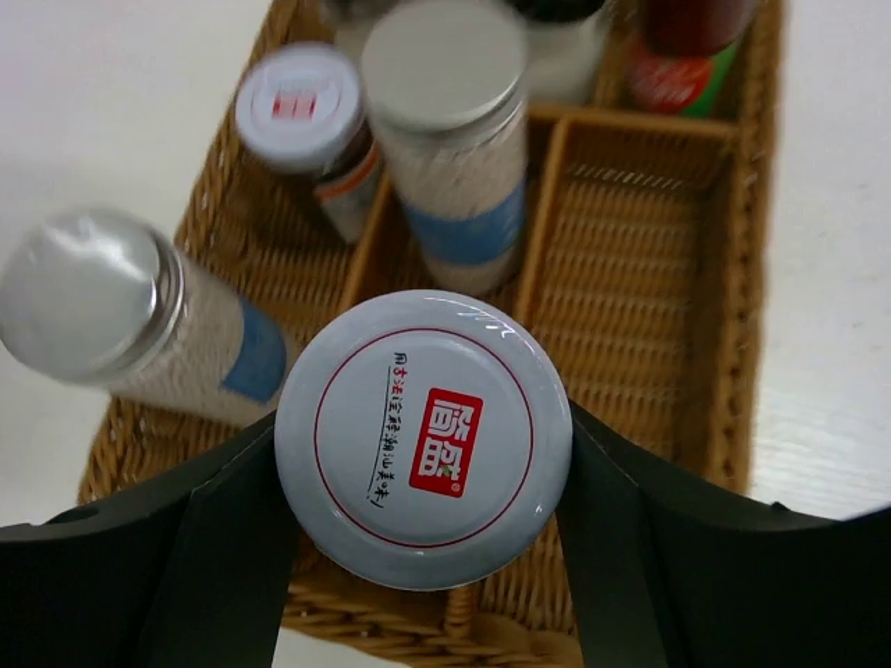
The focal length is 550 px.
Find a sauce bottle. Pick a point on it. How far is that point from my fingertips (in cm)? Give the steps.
Where the fingertips would meet: pixel (429, 409), depth ≈ 14.9 cm
Sauce bottle: pixel (685, 42), depth ≈ 24.3 cm
Forward = object depth − fingertip depth = 24.3 − 14.9 = 9.4 cm
Right of the fingertips ≈ 11.2 cm
Down from the fingertips ≈ -15.2 cm
Straight-line distance = √(forward² + right² + down²) = √(9.4² + 11.2² + (-15.2)²) = 21.1 cm
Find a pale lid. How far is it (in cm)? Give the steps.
Location: (443, 61)
Opposite edges: (361, 65), (525, 65)
Apparent size = 525 − 361 = 164 px
Actual size ≈ 5.6 cm
Depth = focal length × actual size / apparent size = 550 × 5.6 / 164 = 18.8 cm
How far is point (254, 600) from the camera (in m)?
0.100
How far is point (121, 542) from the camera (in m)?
0.061
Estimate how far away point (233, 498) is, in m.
0.092
